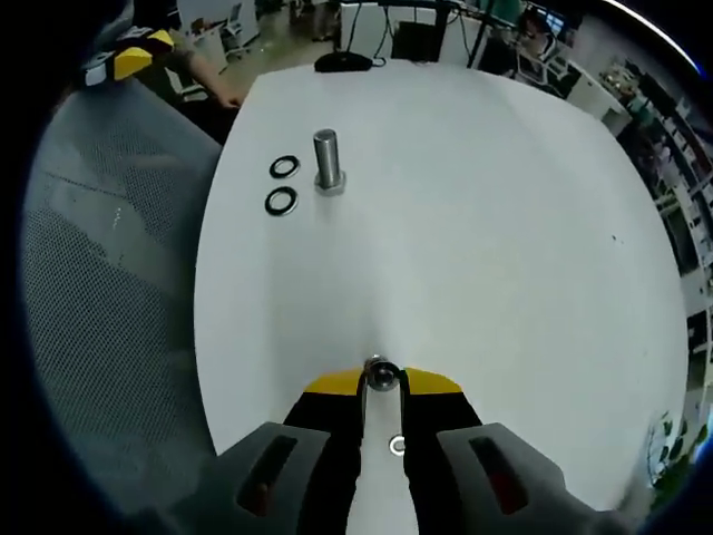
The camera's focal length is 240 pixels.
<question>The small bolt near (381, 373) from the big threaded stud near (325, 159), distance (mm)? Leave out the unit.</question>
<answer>173</answer>
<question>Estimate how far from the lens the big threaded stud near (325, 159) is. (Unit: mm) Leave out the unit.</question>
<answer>188</answer>
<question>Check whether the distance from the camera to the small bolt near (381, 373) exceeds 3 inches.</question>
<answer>yep</answer>
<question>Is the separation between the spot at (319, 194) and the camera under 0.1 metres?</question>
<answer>nope</answer>
